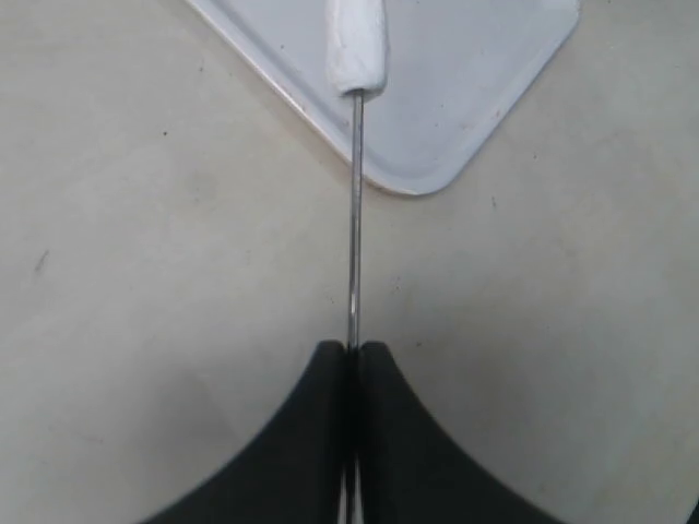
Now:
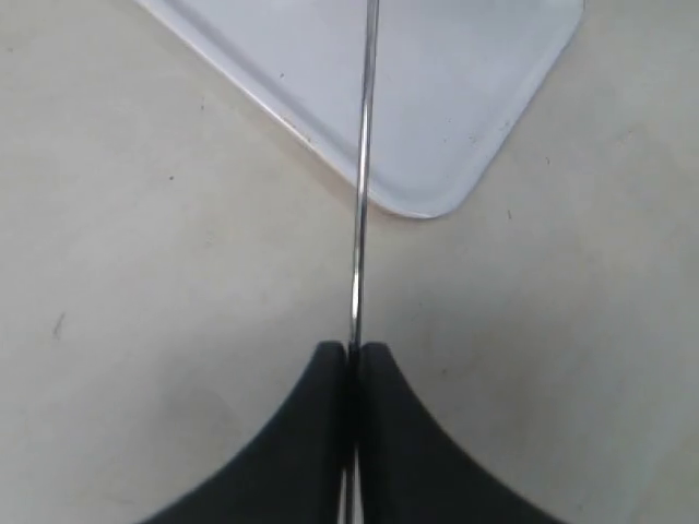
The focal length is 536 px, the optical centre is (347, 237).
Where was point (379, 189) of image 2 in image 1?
[370, 163]
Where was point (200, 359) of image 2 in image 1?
[182, 310]
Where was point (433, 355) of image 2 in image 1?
[412, 328]
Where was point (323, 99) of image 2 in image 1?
[321, 73]
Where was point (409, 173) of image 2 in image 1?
[399, 151]
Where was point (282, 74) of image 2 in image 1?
[282, 45]
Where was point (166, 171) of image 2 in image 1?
[161, 126]
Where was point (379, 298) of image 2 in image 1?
[363, 268]
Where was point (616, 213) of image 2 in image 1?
[599, 210]
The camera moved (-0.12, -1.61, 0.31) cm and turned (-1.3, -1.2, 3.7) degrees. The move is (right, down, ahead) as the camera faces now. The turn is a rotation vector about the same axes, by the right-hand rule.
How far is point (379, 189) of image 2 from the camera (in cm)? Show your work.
Same point in image 1: (370, 163)
Lens distortion: small
Corrected for the turn = (370, 163) rotated by (1.3, 1.2, -3.7) degrees = (376, 149)
Parallax in y = 149 − 189 = -40 px
Pixels from centre = 149 − 237 = -88 px
Depth = (focal length × move down − pixels from centre × move ahead) ÷ parallax = (536 × (-1.61) − (-88) × 0.31) ÷ (-40) = (-862.96 − (-27.28)) ÷ (-40) = -835.68 ÷ (-40) = 20.9 cm
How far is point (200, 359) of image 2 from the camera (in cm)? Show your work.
Same point in image 1: (182, 310)
Lens distortion: small
Corrected for the turn = (182, 310) rotated by (1.3, 1.2, -3.7) degrees = (199, 307)
Parallax in y = 307 − 359 = -52 px
Pixels from centre = 307 − 237 = 70 px
Depth = (focal length × move down − pixels from centre × move ahead) ÷ parallax = (536 × (-1.61) − 70 × 0.31) ÷ (-52) = (-862.96 − 21.7) ÷ (-52) = -884.66 ÷ (-52) = 17.0 cm
